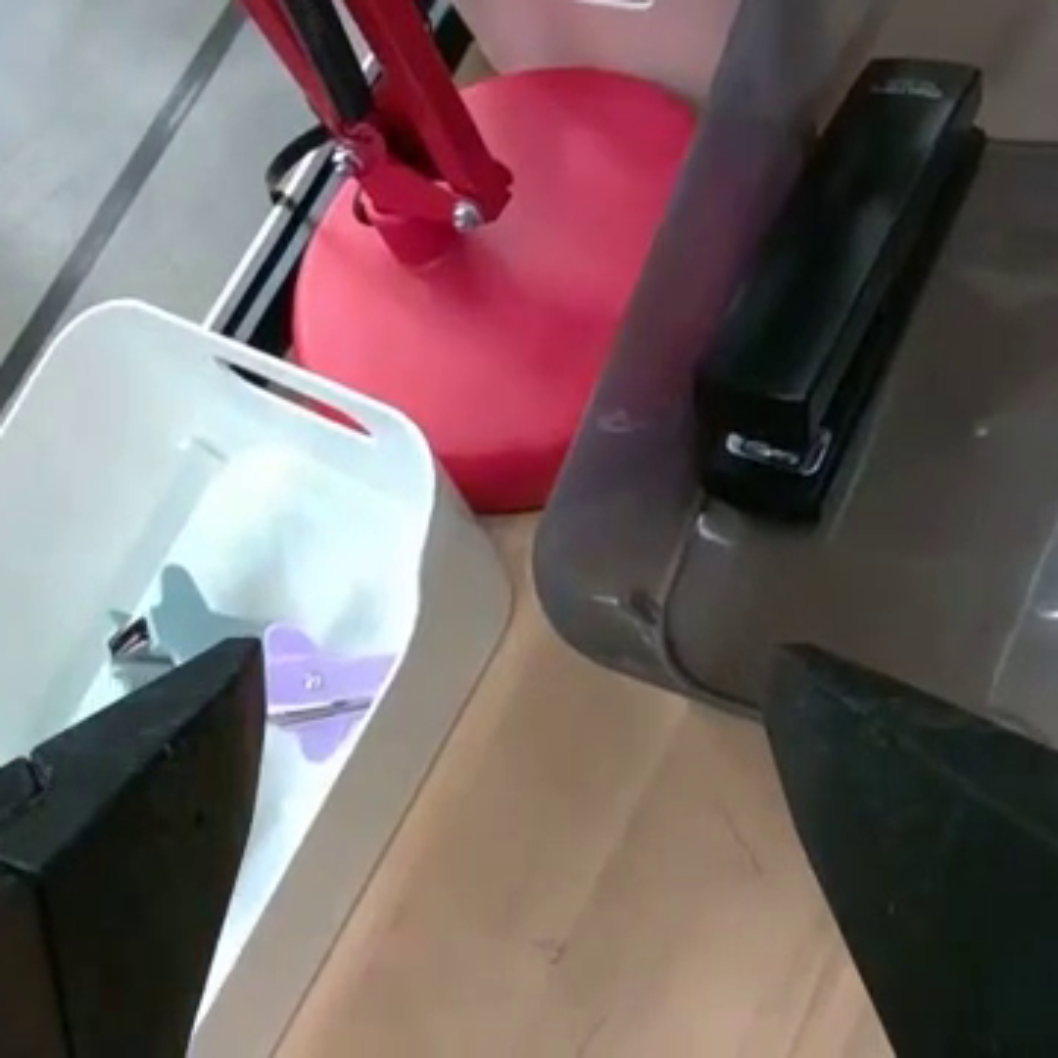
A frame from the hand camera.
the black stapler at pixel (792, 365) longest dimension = 12.1 cm
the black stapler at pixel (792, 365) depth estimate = 21.2 cm
